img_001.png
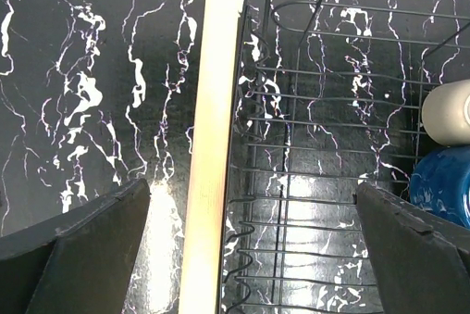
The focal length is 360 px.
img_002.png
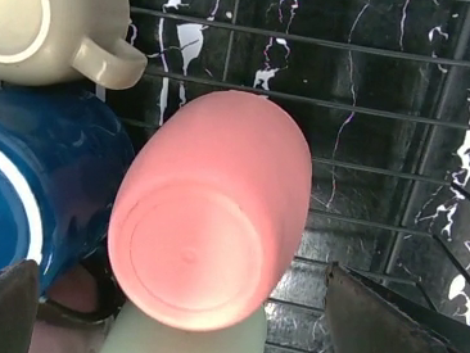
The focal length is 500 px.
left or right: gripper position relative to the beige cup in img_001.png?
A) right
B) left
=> B)
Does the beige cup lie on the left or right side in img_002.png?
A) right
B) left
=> B)
